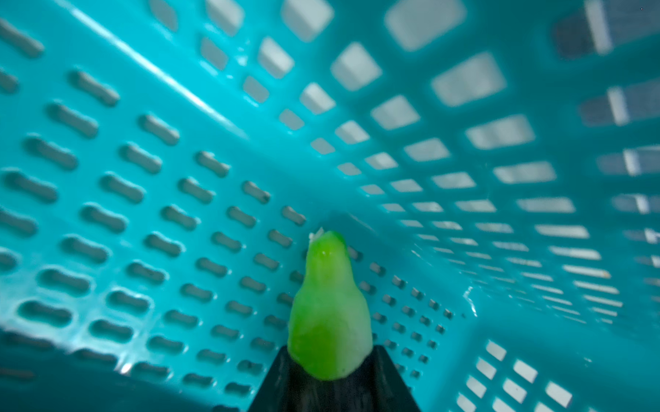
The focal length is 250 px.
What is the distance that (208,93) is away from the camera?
70 mm

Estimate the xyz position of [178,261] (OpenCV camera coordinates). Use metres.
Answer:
(-0.048, 0.017, 0.078)

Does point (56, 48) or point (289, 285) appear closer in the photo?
point (56, 48)

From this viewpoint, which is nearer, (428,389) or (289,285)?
(289,285)

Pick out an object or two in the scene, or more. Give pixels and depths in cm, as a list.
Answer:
- teal basket (123, 178): 6.9 cm

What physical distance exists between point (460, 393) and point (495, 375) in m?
0.02

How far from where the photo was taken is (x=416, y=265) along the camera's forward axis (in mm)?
121

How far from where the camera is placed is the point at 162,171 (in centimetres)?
7.2

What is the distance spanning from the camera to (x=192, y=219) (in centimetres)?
7.9

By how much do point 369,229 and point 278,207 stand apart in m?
0.04

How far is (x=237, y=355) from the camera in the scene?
3.63 inches

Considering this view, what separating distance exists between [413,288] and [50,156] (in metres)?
0.14

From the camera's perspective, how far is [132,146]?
0.07 m

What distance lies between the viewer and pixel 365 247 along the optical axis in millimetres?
107

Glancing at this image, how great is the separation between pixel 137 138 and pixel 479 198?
3.60 inches

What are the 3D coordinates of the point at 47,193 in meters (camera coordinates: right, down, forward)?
(-0.072, -0.003, 0.063)

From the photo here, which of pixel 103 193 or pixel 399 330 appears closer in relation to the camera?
pixel 103 193

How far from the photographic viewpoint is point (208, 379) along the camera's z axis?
0.09m
